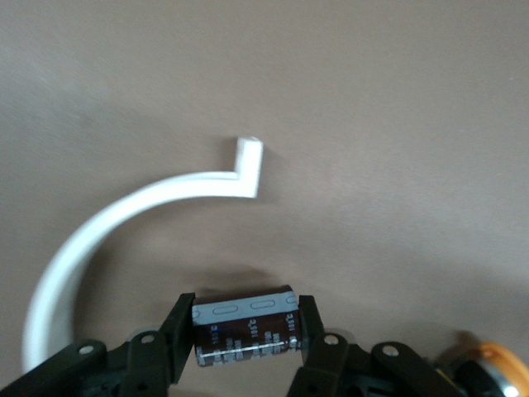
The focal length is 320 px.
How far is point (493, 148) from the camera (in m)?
0.185
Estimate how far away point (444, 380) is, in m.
0.095
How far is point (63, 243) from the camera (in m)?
0.149
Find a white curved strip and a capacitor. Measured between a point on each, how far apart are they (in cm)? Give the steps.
White curved strip: pixel (125, 215), depth ≈ 12.7 cm
Capacitor: pixel (245, 327), depth ≈ 13.2 cm
Difference across the image ≈ 6.7 cm
Depth difference = 13.2 - 12.7 = 0.5 cm
Distance = √(difference across the image² + depth difference²) = √(6.7² + 0.5²) = 6.7 cm
